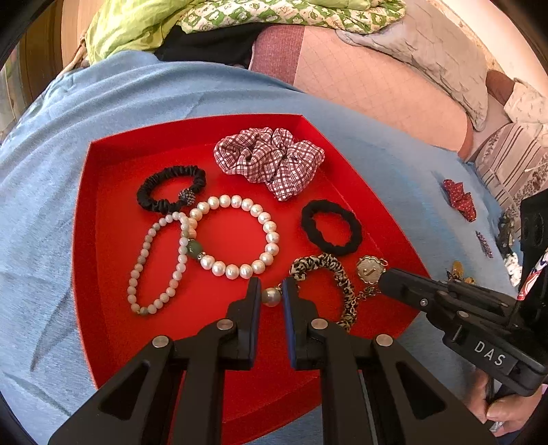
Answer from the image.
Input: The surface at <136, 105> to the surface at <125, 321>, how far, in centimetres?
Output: Approx. 26.9 cm.
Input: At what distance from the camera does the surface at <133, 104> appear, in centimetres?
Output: Approx. 20.7 cm.
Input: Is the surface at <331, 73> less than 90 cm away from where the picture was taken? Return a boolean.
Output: True
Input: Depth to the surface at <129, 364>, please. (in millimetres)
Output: Approx. 49 mm.
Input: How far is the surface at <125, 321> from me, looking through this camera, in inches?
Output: Approx. 3.9 in.
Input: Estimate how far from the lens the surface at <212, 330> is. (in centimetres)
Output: Approx. 7.3 cm.
